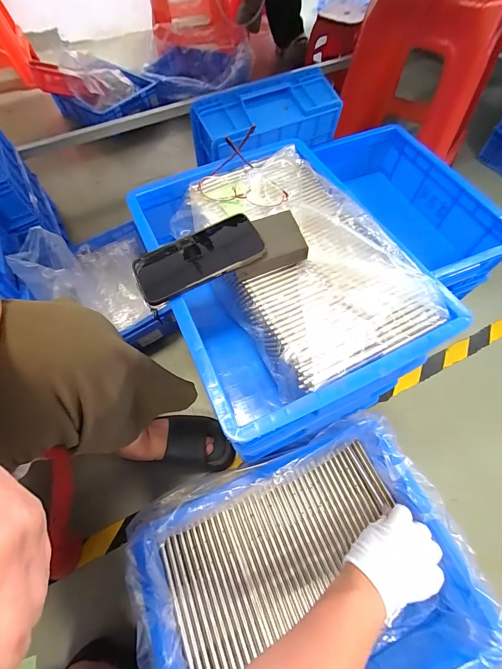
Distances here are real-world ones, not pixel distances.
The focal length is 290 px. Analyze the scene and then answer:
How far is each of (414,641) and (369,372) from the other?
0.41m

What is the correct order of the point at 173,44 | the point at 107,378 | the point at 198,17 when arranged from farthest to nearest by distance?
the point at 198,17, the point at 173,44, the point at 107,378

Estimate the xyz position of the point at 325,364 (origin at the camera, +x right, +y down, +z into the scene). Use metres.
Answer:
(0.082, 0.032, 0.317)

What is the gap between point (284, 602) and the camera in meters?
0.42

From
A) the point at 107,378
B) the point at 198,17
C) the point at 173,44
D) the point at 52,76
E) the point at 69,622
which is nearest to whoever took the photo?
the point at 107,378

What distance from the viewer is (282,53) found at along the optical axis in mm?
1569

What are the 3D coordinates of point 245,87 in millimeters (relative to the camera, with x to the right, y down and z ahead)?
(-11, -488, 577)

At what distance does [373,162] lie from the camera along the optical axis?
2.397 feet

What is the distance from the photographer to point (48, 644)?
1.684 ft

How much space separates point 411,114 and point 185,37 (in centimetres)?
106.3

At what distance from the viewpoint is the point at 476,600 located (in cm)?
37.3

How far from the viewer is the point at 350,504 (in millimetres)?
470

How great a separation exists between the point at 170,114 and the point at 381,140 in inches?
31.12

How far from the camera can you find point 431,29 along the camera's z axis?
767mm

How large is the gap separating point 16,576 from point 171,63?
1.91 meters

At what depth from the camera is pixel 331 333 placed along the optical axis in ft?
1.11

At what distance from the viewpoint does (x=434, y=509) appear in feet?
1.35

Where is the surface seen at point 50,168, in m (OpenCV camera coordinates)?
(-0.797, -0.663, 1.163)

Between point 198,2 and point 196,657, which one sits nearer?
point 196,657

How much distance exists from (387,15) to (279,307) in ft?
2.94

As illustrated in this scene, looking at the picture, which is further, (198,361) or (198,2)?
(198,2)

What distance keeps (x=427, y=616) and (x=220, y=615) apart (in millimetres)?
305

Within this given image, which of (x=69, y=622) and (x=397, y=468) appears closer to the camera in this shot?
(x=397, y=468)
